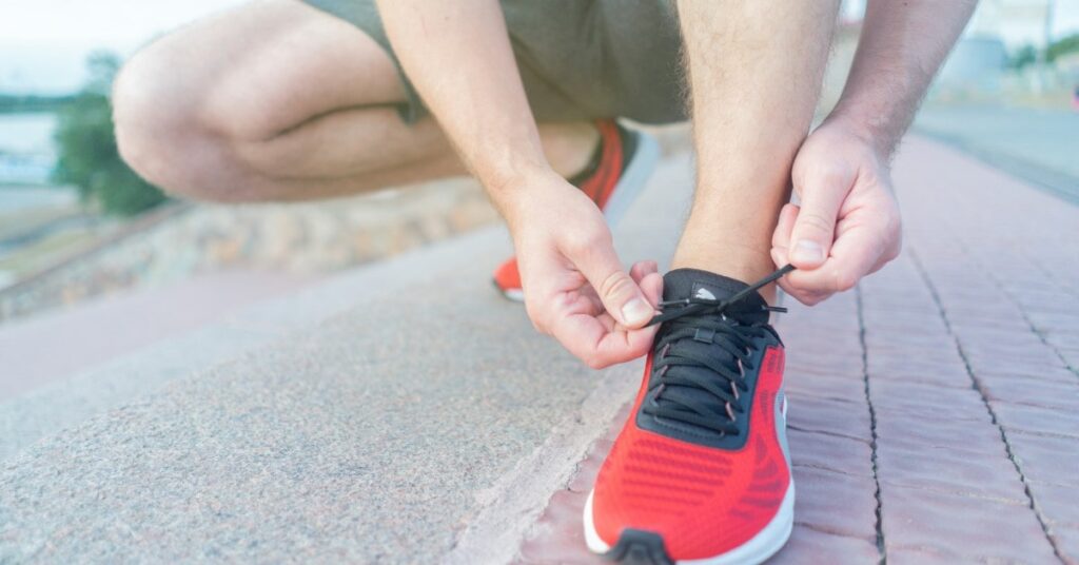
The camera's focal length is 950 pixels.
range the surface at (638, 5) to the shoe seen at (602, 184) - 0.15 m
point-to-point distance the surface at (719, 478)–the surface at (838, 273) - 0.11 m
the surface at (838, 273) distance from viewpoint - 0.42 m
